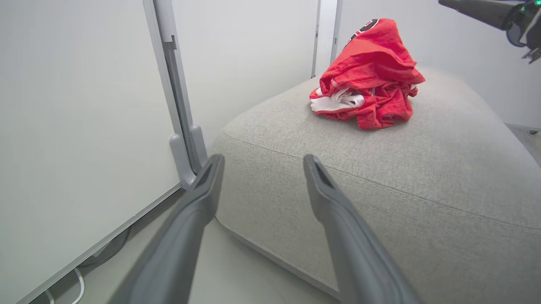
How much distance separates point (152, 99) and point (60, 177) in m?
0.255

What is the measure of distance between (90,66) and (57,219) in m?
0.322

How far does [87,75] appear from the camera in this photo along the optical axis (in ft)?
1.296

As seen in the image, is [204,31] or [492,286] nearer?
[492,286]

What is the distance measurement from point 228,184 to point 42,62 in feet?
1.275

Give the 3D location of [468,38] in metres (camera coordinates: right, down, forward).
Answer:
(0.966, -0.522, 0.958)

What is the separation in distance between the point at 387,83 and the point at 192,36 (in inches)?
20.75

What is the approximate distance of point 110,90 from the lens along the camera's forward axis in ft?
1.439

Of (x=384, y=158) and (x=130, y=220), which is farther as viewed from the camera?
(x=130, y=220)

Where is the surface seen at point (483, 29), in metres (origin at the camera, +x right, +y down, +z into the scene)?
(1.003, -0.546, 0.908)

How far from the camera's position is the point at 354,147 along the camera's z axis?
30.8 centimetres

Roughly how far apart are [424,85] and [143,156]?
777 mm

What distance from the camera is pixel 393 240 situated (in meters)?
0.254

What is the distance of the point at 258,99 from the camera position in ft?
3.147

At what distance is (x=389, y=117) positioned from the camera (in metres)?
0.340

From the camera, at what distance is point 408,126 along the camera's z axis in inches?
13.32

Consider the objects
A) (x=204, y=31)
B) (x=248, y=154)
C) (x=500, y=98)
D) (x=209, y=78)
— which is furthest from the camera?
(x=500, y=98)

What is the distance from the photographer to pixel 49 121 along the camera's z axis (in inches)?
14.14

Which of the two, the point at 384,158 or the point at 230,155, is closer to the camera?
the point at 384,158

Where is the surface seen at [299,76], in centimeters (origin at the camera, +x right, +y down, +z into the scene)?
(18.2, -43.2, 129.7)

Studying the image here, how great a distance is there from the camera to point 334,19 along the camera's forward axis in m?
1.314

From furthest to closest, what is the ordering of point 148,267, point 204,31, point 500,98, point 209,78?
point 500,98 → point 209,78 → point 204,31 → point 148,267

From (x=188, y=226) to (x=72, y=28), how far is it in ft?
1.651
